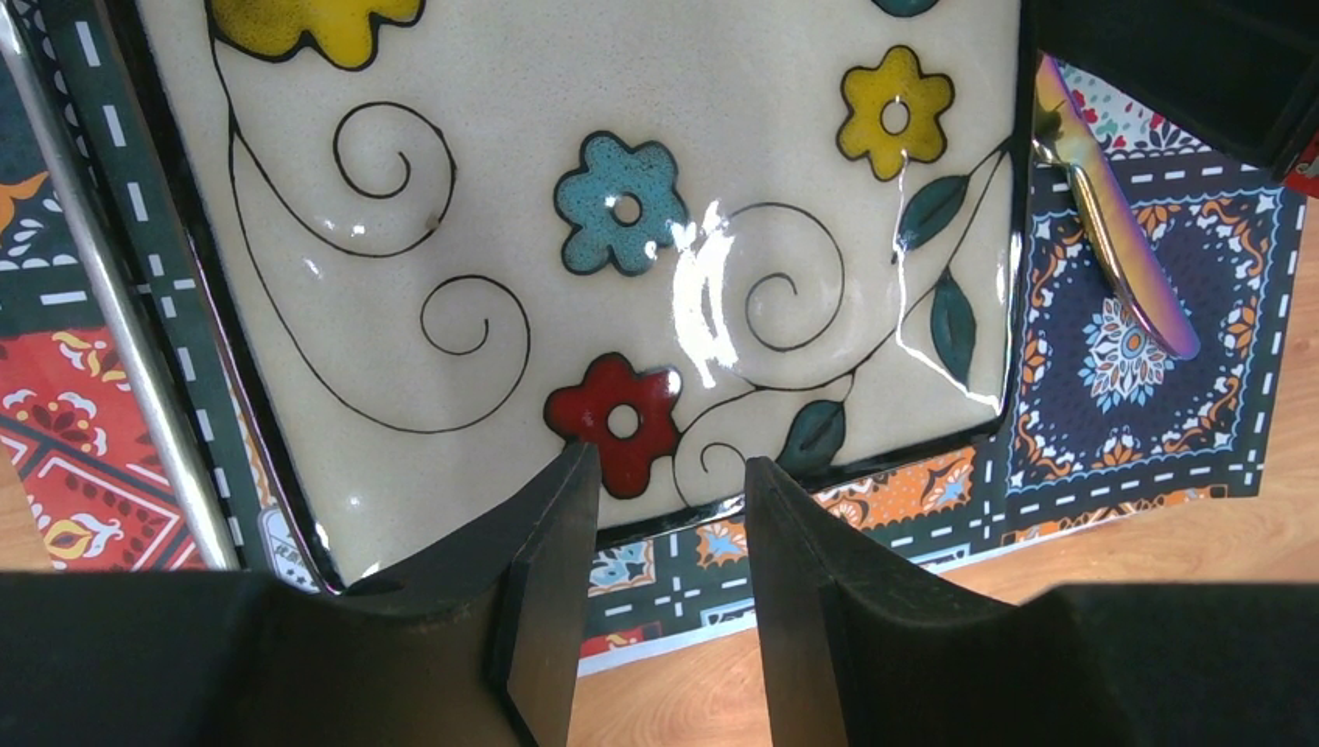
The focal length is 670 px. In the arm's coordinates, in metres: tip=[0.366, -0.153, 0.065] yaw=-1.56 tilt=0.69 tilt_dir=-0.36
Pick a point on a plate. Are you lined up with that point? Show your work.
Plate: pixel (624, 224)
Going straight down, the gripper lands at: (629, 414)
Gap right in the image ≈ -0.001 m
Gap up in the image ≈ 0.051 m
Image right, in the arm's axes = (cos(yaw), sin(yaw)) = (cos(-1.56), sin(-1.56)) = (0.011, -1.000)
Image up, in the arm's axes = (-sin(yaw), cos(yaw)) = (1.000, 0.011)
Move = gap right × image right + gap up × image up = -0.001 × (0.011, -1.000) + 0.051 × (1.000, 0.011) = (0.051, 0.002) m
New position = tip + move = (0.366, -0.153) + (0.051, 0.002) = (0.417, -0.151) m
Distance to move = √(0.051² + 0.002²) = 0.051 m
Lined up (within 0.02 m)? 0.051 ≥ 0.02, so no
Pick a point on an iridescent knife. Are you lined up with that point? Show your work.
Iridescent knife: pixel (1064, 140)
Going straight down, the gripper lands at: (629, 414)
Gap right in the image ≈ 0.141 m
Gap up in the image ≈ 0.079 m
Image right, in the arm's axes = (cos(yaw), sin(yaw)) = (cos(-1.56), sin(-1.56)) = (0.011, -1.000)
Image up, in the arm's axes = (-sin(yaw), cos(yaw)) = (1.000, 0.011)
Move = gap right × image right + gap up × image up = 0.141 × (0.011, -1.000) + 0.079 × (1.000, 0.011) = (0.081, -0.140) m
New position = tip + move = (0.366, -0.153) + (0.081, -0.140) = (0.447, -0.293) m
Distance to move = √(0.081² + (-0.140)²) = 0.162 m
Lined up (within 0.02 m)? 0.162 ≥ 0.02, so no
